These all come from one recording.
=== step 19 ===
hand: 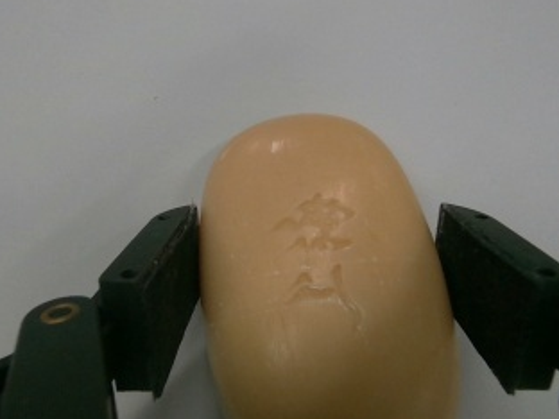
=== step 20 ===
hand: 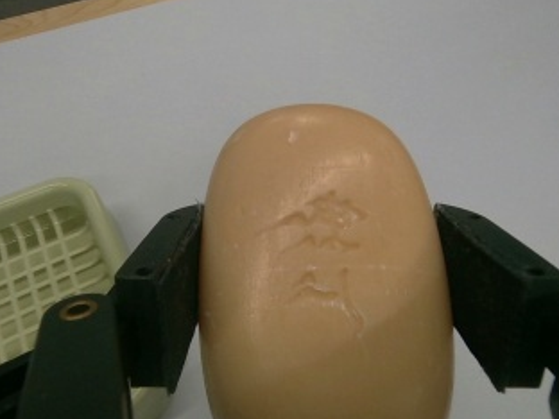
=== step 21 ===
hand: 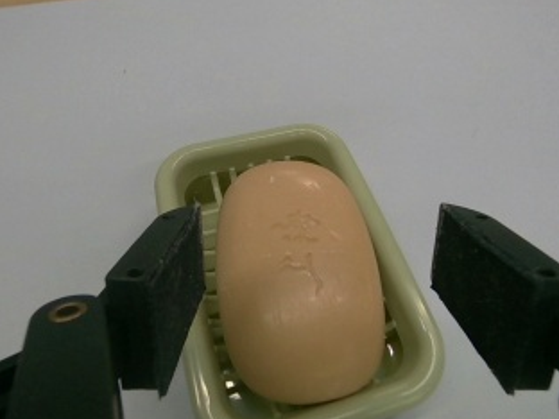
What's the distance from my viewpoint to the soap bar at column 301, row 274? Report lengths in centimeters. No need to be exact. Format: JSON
{"estimate_cm": 12}
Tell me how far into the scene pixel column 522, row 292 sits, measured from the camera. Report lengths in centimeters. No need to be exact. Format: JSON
{"estimate_cm": 7}
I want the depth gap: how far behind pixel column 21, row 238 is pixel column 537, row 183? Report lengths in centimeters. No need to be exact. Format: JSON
{"estimate_cm": 3}
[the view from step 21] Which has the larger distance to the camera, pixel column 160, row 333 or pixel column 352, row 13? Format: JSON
{"estimate": "pixel column 352, row 13"}
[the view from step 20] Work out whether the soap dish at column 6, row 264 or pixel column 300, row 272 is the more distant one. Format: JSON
{"estimate": "soap dish at column 6, row 264"}
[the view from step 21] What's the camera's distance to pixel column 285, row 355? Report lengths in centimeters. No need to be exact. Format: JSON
{"estimate_cm": 11}
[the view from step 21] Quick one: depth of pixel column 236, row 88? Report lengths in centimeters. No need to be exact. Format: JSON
{"estimate_cm": 23}
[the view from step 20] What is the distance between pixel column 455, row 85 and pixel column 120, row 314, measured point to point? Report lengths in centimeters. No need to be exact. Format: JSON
{"estimate_cm": 31}
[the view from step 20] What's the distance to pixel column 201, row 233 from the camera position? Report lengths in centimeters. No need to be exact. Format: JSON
{"estimate_cm": 9}
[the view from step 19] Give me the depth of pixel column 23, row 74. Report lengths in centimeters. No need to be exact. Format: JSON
{"estimate_cm": 14}
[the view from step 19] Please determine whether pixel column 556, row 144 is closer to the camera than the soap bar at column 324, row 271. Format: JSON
{"estimate": false}
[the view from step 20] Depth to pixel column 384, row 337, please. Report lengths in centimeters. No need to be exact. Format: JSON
{"estimate_cm": 7}
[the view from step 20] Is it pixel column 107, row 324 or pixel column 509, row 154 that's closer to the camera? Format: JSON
{"estimate": "pixel column 107, row 324"}
